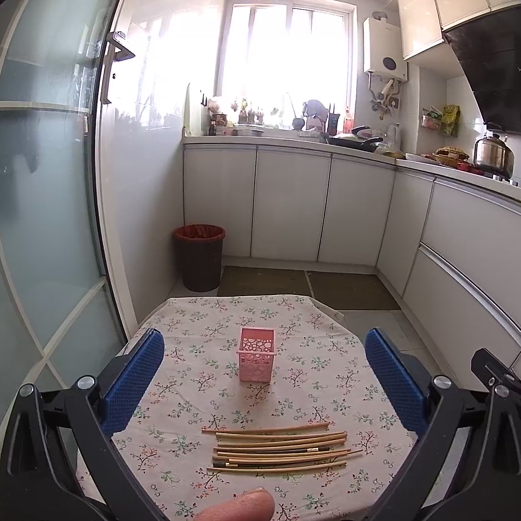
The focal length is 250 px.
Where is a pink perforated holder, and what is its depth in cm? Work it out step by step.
Location: (257, 353)
Edges: (238, 353), (274, 356)
Apparent span = sqrt((274 - 238)**2 + (356 - 353)**2) = 36 px
Actual span ~ 7.0 cm
Distance from the camera = focal length * actual span / apparent span = 250 * 7.0 / 36 = 48.6 cm
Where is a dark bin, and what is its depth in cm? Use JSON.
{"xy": [200, 257], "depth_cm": 118.0}
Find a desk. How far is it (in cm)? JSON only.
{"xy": [186, 421], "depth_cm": 38.5}
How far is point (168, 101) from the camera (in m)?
0.88
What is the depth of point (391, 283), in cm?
129.7
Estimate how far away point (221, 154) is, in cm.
122.4
